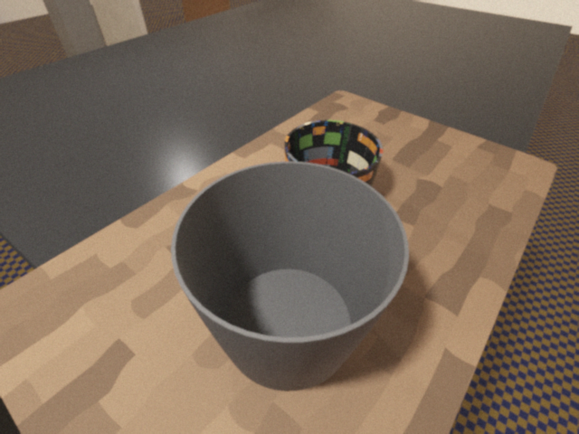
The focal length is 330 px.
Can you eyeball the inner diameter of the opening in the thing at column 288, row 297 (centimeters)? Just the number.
15.3

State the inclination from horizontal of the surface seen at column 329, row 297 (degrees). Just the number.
0

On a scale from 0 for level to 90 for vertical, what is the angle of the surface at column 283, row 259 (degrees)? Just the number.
82

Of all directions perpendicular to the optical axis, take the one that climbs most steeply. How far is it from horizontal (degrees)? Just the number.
45

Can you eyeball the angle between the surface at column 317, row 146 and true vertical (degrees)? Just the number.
6

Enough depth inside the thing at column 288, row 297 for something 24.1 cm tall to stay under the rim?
no

